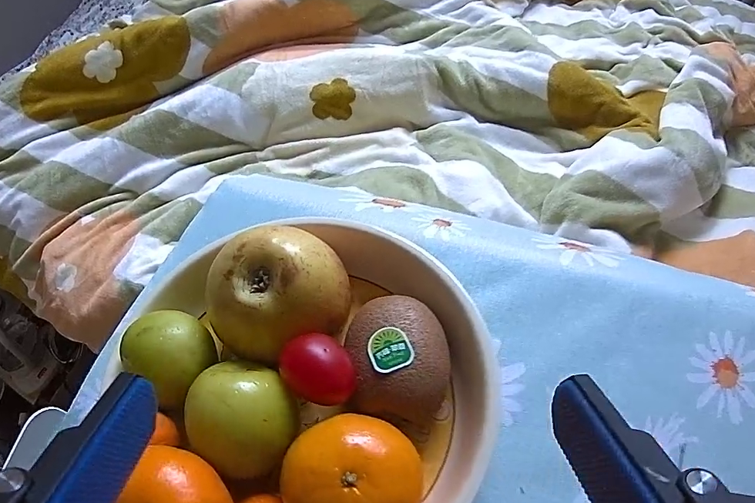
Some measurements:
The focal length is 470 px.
[request] Quick one: tapping the sticker at (400, 357) to move it farther from the yellow apple at (276, 291). right or left side, as seen in the image? Return JSON.
[reply] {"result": "left"}
[request] A tally swapped the sizes of the two items. Which item, the small red tomato at (317, 368) or the yellow apple at (276, 291), did it record as the small one? Return JSON.
[reply] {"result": "the yellow apple"}
[request] If only a small saucer is free to put one down on, which would fit on it more easily, the small red tomato at (317, 368) or the yellow apple at (276, 291)? Return JSON.
[reply] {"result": "the small red tomato"}
